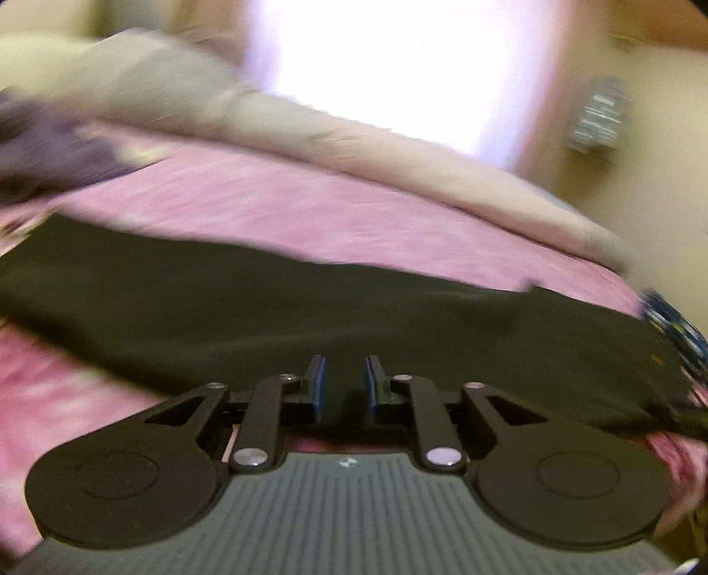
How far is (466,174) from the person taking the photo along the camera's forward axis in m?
0.80

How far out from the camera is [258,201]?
1.471ft

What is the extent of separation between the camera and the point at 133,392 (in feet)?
0.48

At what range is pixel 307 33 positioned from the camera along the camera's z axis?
1.48 meters

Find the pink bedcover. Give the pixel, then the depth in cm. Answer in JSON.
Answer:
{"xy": [275, 212], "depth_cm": 42.8}

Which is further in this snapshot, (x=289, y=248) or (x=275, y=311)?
(x=289, y=248)

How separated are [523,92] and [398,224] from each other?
1.91 meters

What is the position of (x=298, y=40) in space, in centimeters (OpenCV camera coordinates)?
(-28.3, -138.4, 150.4)

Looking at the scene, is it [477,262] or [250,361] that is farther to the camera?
[477,262]

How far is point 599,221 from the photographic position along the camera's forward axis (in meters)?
1.80

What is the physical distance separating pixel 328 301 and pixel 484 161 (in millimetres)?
2072

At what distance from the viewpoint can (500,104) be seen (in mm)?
1723

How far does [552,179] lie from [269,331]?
2.45 m

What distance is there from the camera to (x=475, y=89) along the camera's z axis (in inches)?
66.19

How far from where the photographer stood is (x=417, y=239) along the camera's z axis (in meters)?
0.52

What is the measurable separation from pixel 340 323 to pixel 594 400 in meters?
0.26

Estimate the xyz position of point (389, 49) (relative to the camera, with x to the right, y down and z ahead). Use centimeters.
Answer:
(24.1, -135.2, 155.4)

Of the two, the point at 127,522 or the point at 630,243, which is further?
the point at 630,243
